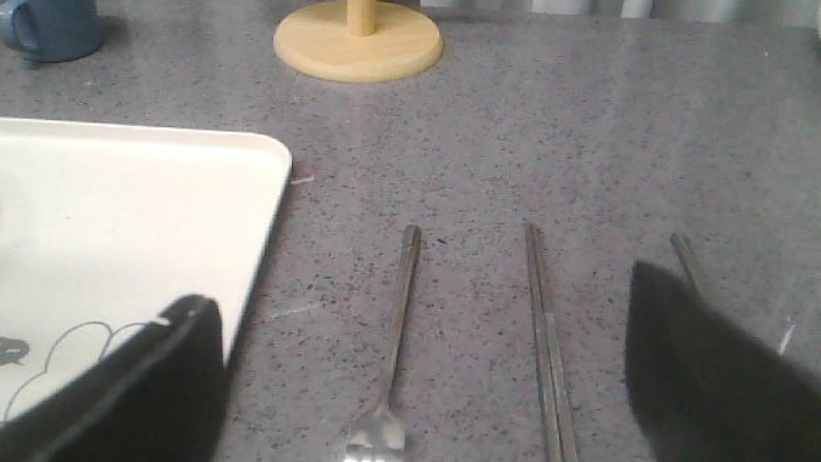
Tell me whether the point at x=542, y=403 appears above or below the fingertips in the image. below
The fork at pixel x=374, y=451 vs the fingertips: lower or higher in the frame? lower
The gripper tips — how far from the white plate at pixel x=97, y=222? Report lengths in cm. 34.8 centimeters
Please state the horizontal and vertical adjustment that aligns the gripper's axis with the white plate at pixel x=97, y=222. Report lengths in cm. 18.9 centimeters left and 11.3 centimeters down
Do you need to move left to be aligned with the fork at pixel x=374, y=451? yes
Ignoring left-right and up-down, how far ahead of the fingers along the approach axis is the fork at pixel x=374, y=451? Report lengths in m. 0.139 meters
